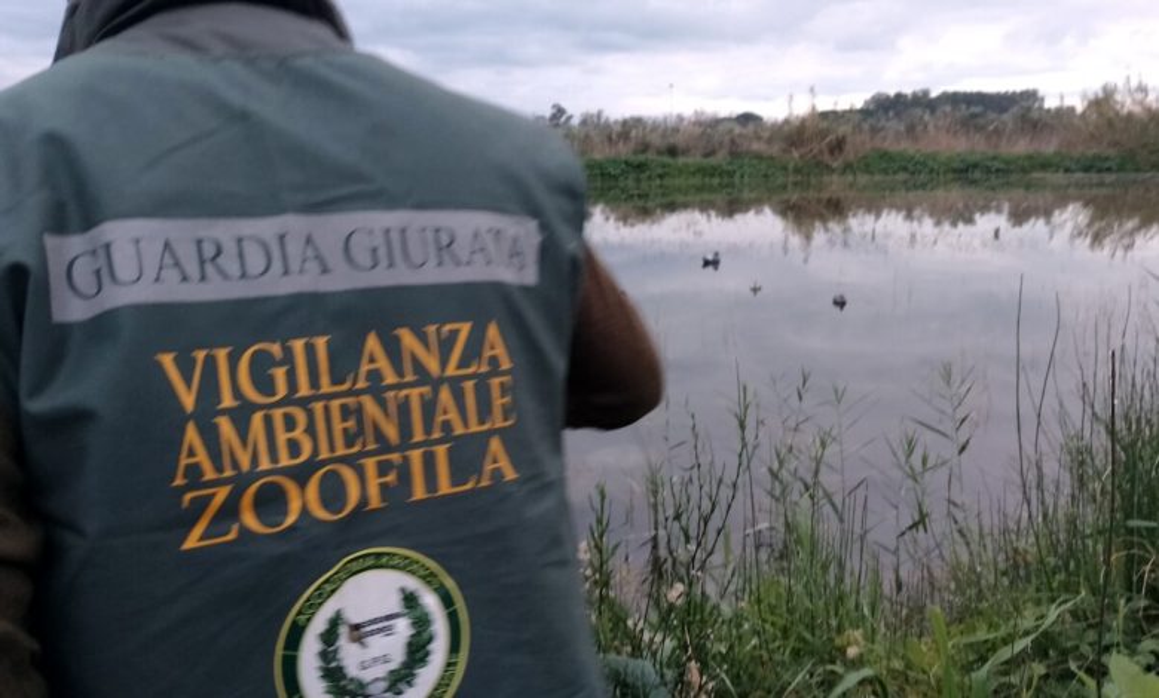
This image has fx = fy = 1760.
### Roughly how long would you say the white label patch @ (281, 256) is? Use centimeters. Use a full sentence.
The object referred to as the white label patch @ (281, 256) is roughly 34.0 centimeters long.

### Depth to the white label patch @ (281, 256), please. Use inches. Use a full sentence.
The white label patch @ (281, 256) lies at roughly 48.1 inches from the camera.

